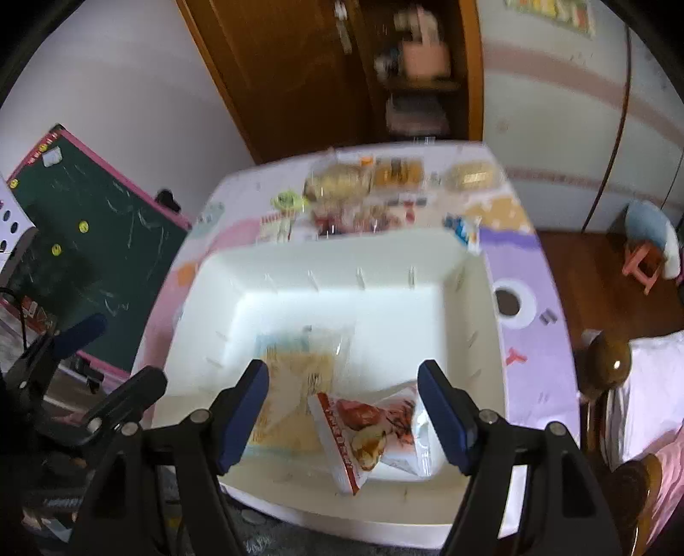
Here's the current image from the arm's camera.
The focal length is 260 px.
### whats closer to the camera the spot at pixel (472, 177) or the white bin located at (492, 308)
The white bin located at (492, 308).

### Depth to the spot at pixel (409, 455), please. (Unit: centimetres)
Estimated at 17.7 centimetres.

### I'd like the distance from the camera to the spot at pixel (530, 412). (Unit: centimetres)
The camera is 19.7 centimetres from the spot at pixel (530, 412).

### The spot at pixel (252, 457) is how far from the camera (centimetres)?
Estimated at 23.7 centimetres.

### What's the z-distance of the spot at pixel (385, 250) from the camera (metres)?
About 0.266 metres.

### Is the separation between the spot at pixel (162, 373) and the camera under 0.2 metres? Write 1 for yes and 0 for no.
1

